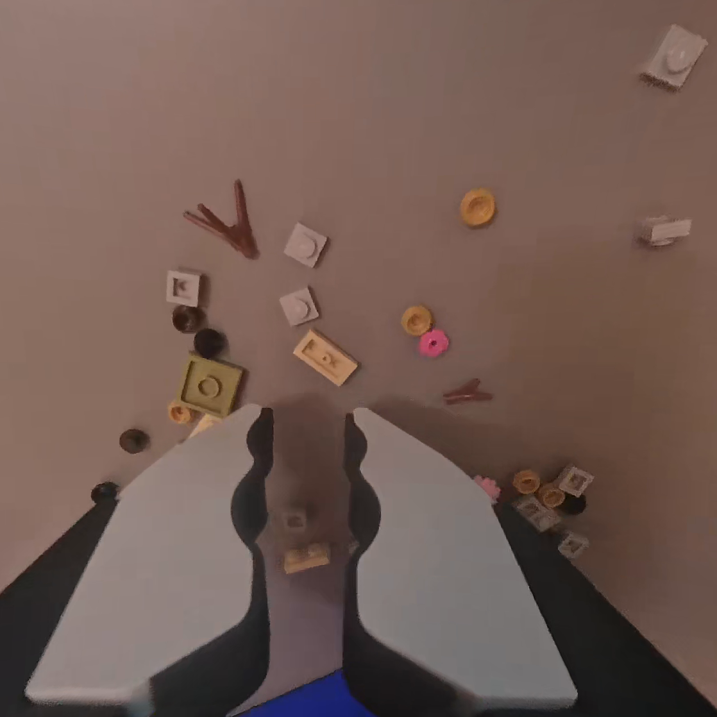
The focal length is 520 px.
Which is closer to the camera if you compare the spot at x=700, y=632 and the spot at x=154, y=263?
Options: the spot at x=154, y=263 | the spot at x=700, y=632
the spot at x=154, y=263
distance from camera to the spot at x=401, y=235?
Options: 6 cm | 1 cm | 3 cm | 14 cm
14 cm
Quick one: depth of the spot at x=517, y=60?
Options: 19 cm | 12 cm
12 cm
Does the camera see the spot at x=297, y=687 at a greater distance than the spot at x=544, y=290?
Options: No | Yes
Yes
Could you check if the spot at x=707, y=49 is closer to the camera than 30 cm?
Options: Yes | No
Yes
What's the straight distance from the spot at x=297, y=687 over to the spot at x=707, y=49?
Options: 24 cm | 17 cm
24 cm
